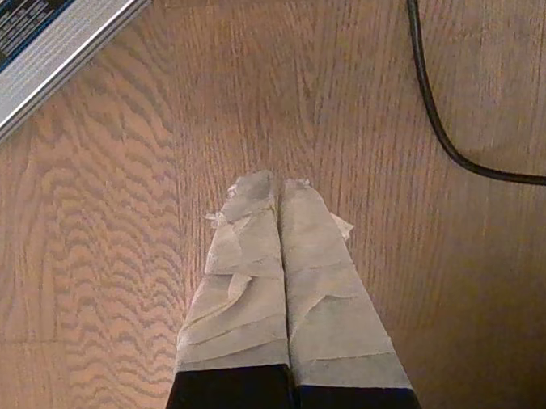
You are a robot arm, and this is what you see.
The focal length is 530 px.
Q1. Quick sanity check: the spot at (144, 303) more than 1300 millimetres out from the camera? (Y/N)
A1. N

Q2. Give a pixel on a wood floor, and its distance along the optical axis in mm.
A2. (107, 280), 533 millimetres

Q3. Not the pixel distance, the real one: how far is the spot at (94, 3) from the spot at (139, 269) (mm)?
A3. Around 257 millimetres

